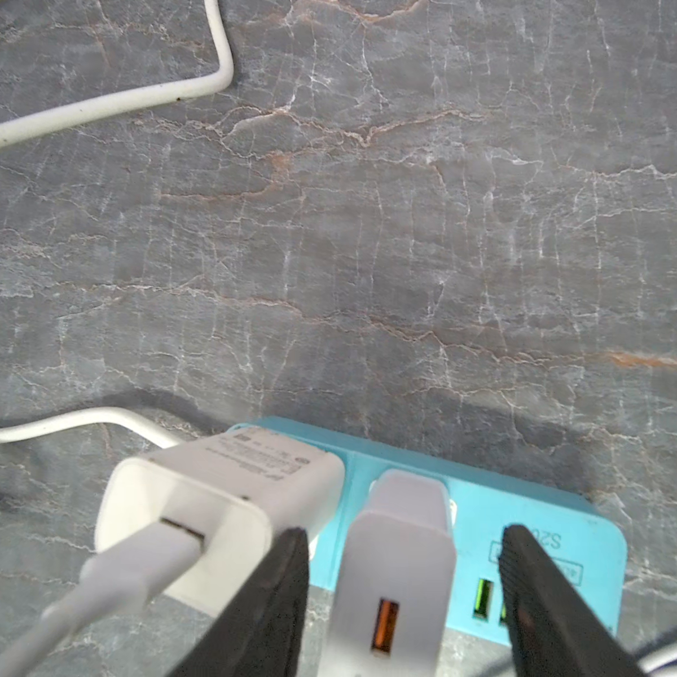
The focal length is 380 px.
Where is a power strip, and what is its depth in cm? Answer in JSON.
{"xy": [494, 501], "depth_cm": 14.3}
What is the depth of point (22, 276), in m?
0.211
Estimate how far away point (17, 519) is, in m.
0.194
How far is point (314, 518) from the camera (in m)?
0.123
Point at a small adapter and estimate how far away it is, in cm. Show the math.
Location: (396, 574)
Opposite edges: (340, 569), (450, 592)
Size in the image = √((450 − 340)² + (592 − 569)²) = 112 px
Actual size ≈ 2.7 cm
Depth = focal length × actual size / size in the image = 380 × 2.7 / 112 = 9.2 cm
